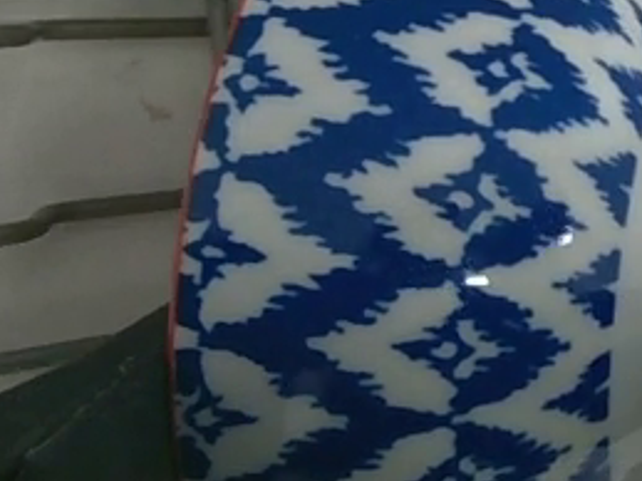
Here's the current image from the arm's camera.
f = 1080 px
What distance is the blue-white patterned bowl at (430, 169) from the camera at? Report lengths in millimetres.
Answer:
The camera is separated from the blue-white patterned bowl at (430, 169) by 105 millimetres.
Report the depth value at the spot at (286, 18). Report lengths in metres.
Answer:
The camera sees the spot at (286, 18) at a depth of 0.108 metres.
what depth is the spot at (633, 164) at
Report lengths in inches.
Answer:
The depth of the spot at (633, 164) is 4.3 inches.
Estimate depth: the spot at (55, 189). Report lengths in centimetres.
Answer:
The depth of the spot at (55, 189) is 18.3 centimetres.
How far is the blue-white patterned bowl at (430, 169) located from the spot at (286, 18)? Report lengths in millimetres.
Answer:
Measured point to point, the blue-white patterned bowl at (430, 169) and the spot at (286, 18) are 21 millimetres apart.
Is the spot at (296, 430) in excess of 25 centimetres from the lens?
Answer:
No
